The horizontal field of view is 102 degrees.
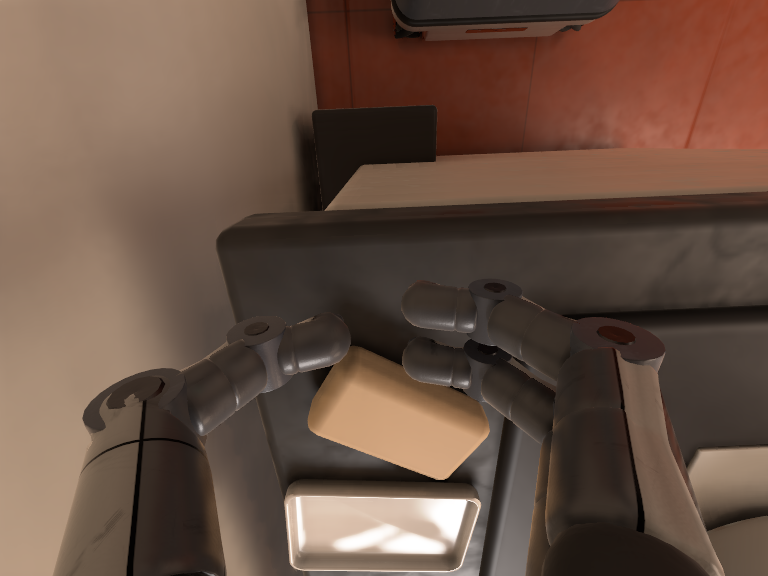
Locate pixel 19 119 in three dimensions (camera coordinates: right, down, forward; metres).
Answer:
(-0.164, -0.076, 0.141)

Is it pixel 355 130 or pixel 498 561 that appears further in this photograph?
pixel 355 130

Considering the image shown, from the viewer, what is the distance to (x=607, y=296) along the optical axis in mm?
159

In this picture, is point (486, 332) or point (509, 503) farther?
point (509, 503)

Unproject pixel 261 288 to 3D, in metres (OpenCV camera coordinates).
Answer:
(-0.060, 0.000, 0.153)

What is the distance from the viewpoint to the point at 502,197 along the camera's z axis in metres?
0.20

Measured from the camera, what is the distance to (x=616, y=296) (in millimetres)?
159

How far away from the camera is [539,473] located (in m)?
0.07

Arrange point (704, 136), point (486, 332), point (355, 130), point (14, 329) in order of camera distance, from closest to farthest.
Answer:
point (486, 332), point (14, 329), point (355, 130), point (704, 136)

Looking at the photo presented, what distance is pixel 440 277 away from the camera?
15.3 centimetres

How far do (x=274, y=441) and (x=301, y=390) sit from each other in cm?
4.6

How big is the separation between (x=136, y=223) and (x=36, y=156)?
0.06 m

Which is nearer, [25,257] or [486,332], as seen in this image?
[486,332]

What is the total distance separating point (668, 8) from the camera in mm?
812

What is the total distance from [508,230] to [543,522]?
114 mm

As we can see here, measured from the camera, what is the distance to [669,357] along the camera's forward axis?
0.528 feet

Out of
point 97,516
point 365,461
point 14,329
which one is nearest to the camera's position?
point 97,516

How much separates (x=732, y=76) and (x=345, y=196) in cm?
130.7

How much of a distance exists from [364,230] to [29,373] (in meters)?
0.16

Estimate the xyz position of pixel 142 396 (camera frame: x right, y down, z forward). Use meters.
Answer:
(-0.055, 0.025, 0.072)

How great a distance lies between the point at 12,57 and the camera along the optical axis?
0.458 ft

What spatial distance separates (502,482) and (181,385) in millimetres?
206

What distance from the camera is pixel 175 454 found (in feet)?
0.20
